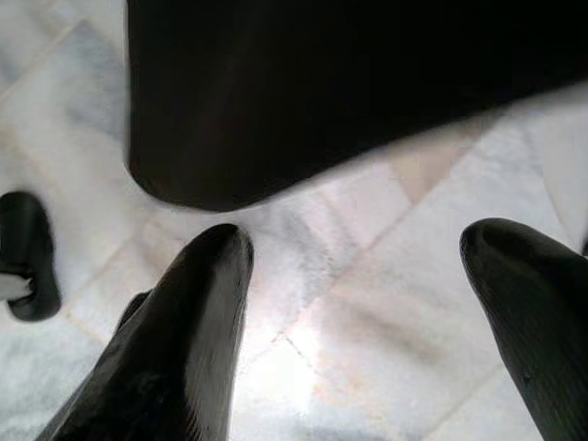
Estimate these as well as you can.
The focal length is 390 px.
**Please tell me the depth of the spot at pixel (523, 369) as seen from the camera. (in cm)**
7.8 cm

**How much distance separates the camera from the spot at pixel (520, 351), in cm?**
7.9 cm

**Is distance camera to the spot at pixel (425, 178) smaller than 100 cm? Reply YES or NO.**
YES

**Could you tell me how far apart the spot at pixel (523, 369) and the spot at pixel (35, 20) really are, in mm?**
705 mm

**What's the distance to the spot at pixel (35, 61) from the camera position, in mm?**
560 mm

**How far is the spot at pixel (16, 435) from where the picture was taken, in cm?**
61.3 cm

